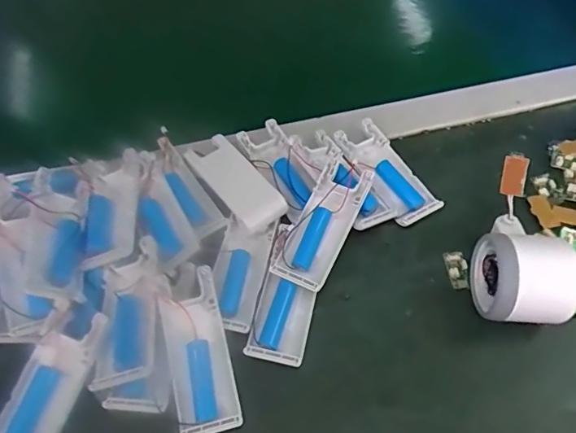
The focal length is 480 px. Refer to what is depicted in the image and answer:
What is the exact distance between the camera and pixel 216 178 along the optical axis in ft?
1.292

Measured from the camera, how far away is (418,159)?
1.377 feet

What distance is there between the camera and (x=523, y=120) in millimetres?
449

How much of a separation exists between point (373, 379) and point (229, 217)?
15.9 centimetres

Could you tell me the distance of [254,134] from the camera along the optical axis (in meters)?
0.430

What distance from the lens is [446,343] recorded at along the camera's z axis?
331mm

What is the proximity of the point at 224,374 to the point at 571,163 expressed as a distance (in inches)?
13.20

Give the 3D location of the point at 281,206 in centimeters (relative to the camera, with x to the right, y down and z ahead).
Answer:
(-0.5, -0.8, 37.3)

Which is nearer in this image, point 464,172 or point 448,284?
point 448,284

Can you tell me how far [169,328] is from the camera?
0.314 meters

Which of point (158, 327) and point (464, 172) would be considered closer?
point (158, 327)

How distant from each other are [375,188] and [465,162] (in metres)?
0.093

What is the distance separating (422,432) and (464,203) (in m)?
0.181

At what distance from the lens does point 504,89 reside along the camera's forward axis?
17.97 inches

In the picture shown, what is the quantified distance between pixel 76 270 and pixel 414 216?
0.255m

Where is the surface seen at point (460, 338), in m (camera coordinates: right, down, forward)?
(0.120, 0.084, 0.333)

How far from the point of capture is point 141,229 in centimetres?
35.7

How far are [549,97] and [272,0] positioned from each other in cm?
37.7

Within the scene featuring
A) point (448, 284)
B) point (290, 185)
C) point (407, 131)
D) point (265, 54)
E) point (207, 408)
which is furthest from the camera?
point (265, 54)

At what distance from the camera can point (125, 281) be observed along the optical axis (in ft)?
1.121

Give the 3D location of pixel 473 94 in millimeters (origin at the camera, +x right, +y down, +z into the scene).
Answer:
(176, -116, 456)

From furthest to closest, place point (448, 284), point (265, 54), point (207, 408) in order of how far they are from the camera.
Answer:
point (265, 54), point (448, 284), point (207, 408)

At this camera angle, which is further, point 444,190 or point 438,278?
point 444,190
